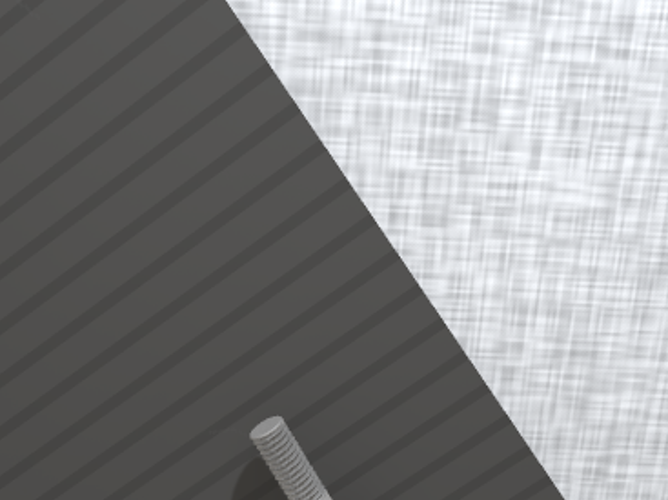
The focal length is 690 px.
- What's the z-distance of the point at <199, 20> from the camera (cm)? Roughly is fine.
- Around 17 centimetres.
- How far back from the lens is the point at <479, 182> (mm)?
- Around 185 millimetres.
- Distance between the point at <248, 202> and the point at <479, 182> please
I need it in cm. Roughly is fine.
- Around 6 centimetres.
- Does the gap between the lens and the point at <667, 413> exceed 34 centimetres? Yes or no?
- No.
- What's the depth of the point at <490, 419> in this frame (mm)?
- Around 191 millimetres.
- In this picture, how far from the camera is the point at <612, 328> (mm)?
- Around 194 millimetres.
